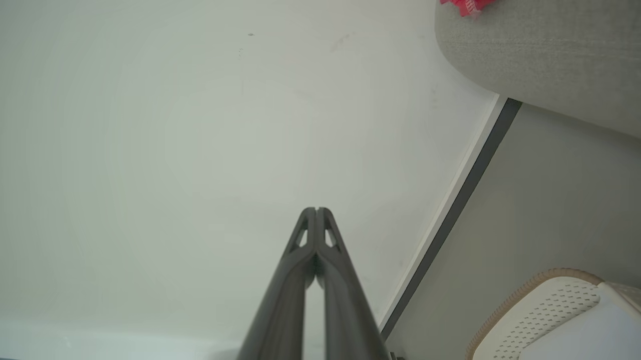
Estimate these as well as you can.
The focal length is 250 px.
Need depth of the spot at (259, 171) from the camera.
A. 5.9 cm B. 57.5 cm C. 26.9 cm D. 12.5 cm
B
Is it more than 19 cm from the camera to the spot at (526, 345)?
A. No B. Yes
B
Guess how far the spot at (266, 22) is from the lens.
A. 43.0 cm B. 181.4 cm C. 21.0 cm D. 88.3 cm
A
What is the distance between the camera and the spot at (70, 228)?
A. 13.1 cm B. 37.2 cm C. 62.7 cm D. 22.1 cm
C
